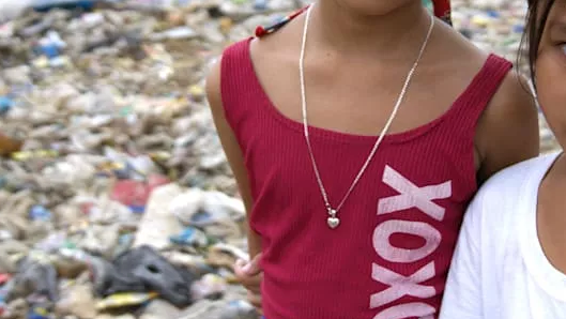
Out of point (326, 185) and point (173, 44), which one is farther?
point (173, 44)

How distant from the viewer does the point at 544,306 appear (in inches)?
39.3

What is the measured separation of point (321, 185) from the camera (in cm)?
118

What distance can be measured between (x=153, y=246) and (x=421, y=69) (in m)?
1.91

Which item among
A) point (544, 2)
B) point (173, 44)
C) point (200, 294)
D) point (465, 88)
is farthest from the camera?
point (173, 44)

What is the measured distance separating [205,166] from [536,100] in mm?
2477

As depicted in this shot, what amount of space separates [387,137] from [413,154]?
41mm

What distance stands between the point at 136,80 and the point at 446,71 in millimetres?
3377

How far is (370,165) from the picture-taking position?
3.79 ft

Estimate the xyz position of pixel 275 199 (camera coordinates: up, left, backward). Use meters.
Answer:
(-0.05, 0.01, -1.24)

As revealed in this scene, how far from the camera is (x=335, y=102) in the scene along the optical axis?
3.95ft

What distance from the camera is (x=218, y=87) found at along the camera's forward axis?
131cm

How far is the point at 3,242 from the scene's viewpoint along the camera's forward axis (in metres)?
3.04

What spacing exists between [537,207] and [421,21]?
12.3 inches

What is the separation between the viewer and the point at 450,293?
1.12 meters

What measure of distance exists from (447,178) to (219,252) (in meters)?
1.89

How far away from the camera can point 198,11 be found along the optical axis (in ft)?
17.2

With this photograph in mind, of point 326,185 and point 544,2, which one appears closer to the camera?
point 544,2

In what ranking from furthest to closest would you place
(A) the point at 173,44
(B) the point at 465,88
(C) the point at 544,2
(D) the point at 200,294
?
(A) the point at 173,44 → (D) the point at 200,294 → (B) the point at 465,88 → (C) the point at 544,2

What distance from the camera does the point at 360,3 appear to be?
1101 millimetres

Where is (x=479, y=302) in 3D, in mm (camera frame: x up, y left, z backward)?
(-175, -243, -1102)

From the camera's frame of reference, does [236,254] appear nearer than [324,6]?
No

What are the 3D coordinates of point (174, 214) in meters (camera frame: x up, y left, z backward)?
(-0.19, 0.37, -3.16)
